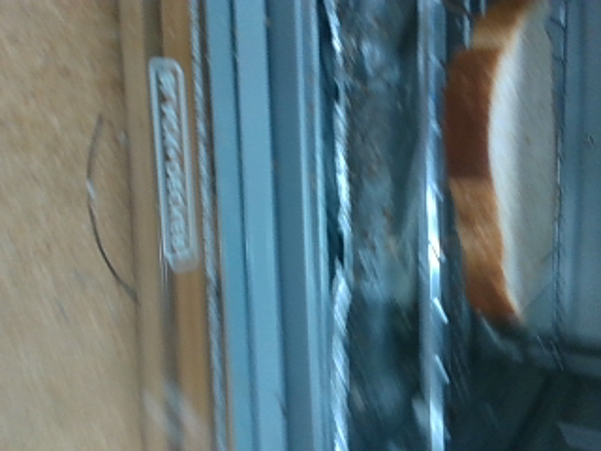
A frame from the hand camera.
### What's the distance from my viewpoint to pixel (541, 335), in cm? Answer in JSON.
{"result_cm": 38.7}

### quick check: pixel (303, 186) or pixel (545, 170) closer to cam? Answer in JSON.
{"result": "pixel (303, 186)"}

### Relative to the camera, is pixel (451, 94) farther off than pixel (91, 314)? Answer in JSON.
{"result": false}

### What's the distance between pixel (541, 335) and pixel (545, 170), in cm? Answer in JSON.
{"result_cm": 18.2}

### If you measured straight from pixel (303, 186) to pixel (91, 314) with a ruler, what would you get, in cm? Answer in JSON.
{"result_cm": 10.0}

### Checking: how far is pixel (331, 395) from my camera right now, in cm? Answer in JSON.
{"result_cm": 21.9}

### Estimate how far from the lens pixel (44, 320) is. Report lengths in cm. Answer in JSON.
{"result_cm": 21.3}

